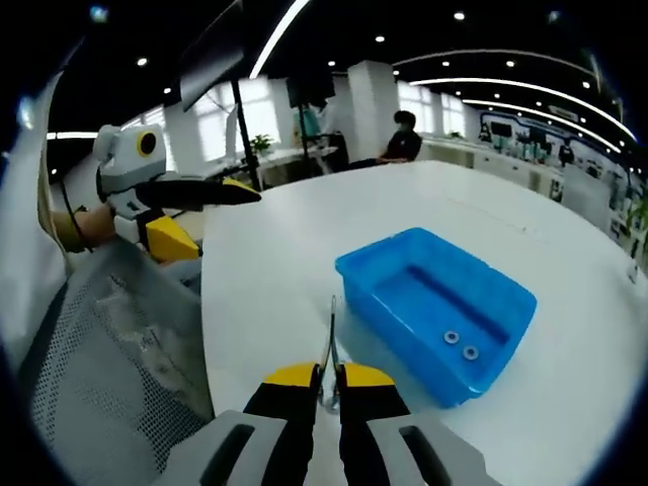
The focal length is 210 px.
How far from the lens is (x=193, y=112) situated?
2.583m

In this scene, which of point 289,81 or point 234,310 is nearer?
point 234,310

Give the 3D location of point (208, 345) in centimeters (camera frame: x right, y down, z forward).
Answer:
(-12.6, 9.1, 18.8)

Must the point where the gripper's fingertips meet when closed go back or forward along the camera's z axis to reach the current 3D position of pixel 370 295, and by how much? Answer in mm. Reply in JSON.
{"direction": "forward", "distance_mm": 37}

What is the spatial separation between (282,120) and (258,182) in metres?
3.345

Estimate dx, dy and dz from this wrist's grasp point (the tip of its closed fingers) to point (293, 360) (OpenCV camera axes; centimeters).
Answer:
(-3.4, 2.8, 4.7)

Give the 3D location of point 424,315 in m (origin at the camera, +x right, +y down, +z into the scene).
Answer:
(0.098, 0.055, 0.193)

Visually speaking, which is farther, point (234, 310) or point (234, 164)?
point (234, 164)

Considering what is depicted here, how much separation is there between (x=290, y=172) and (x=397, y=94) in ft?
8.352

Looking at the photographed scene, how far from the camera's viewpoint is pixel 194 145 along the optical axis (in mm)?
2888

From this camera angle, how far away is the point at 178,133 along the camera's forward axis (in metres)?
2.641

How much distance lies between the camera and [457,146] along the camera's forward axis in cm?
245.6

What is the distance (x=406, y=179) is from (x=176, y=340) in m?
0.721

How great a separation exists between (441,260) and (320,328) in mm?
149

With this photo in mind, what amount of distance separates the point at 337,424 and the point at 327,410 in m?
0.014

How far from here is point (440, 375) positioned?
111 millimetres

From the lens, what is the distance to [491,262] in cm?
24.5

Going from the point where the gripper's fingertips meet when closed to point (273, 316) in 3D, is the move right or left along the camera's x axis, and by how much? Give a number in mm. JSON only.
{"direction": "left", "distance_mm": 61}

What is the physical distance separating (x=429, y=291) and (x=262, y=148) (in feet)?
9.890

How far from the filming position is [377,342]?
0.180 metres

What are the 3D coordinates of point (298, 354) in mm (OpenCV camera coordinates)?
(-26, 86, 178)

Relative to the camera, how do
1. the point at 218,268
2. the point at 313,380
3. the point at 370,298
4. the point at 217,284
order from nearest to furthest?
the point at 313,380 < the point at 370,298 < the point at 217,284 < the point at 218,268

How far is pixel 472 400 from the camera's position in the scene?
113 mm

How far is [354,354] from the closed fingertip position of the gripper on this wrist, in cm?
5.6

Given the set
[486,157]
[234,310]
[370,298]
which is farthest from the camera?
[486,157]

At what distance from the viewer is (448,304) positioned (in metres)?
0.197

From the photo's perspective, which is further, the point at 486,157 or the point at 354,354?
the point at 486,157
